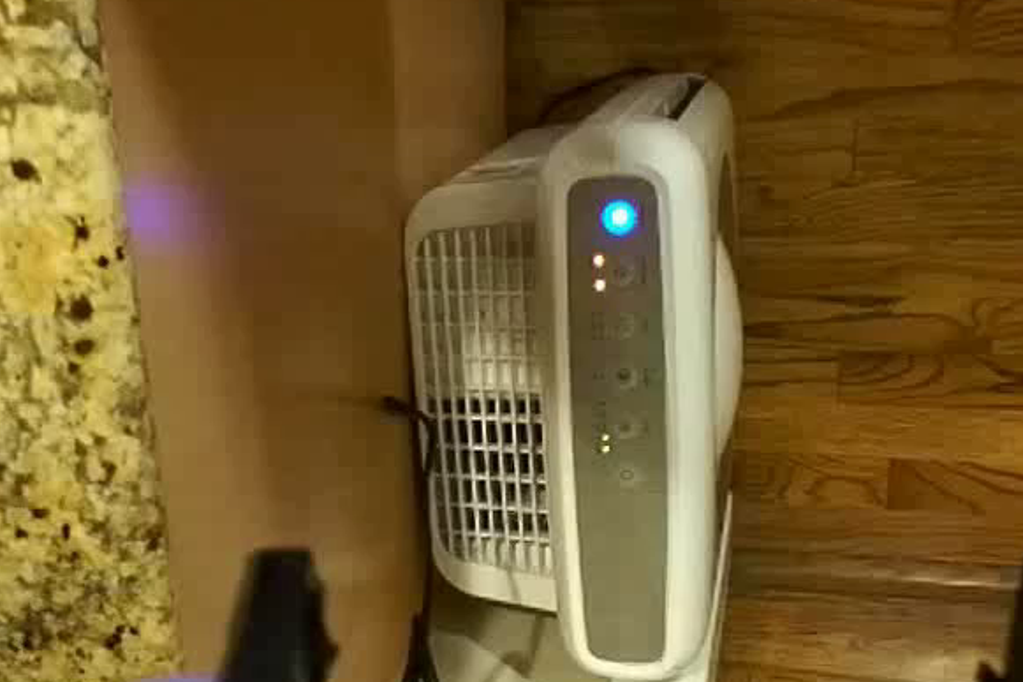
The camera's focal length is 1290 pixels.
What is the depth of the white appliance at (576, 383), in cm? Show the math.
Actual size: about 40.8 cm
Edges: (566, 126), (589, 670)
Size in pixels = sqrt((589 - 566)^2 + (670 - 126)^2) = 544 px
Depth = focal length * actual size / size in pixels = 1290 * 40.8 / 544 = 96.7 cm
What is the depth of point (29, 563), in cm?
53.1
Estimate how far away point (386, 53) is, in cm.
94.2
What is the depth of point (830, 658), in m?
1.492
